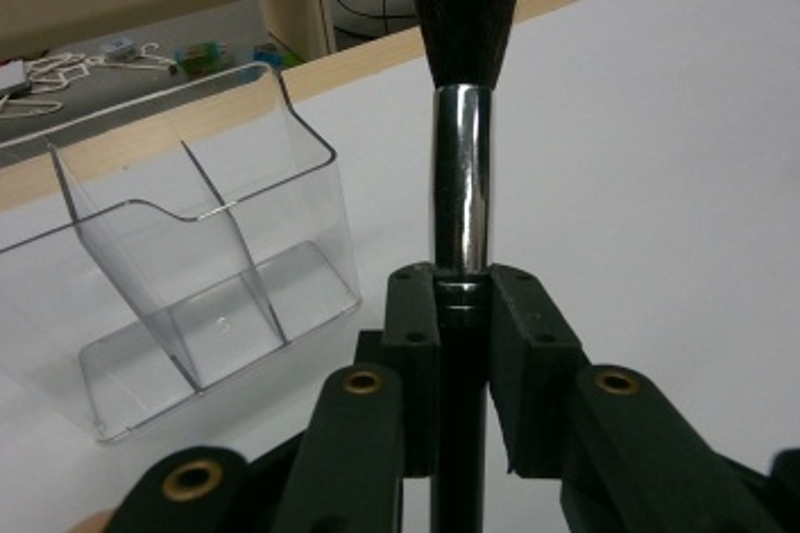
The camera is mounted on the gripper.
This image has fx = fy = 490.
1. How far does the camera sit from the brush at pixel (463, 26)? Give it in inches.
about 3.4 inches
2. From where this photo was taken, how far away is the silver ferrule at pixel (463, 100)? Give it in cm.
about 8.1 centimeters
